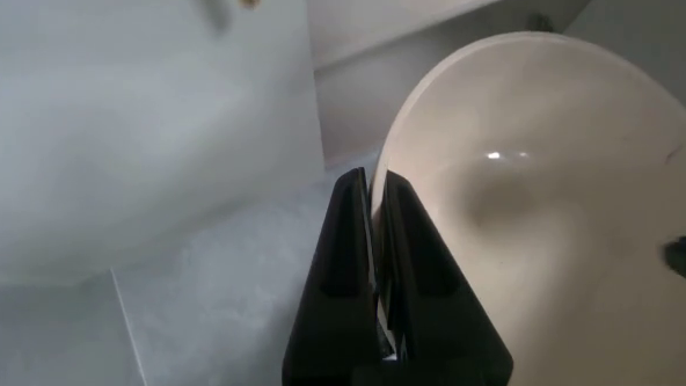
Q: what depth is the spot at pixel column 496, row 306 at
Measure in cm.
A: 17.2
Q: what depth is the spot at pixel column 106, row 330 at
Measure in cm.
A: 61.9
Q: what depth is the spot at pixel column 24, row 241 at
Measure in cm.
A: 37.0
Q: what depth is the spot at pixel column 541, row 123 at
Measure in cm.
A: 16.6
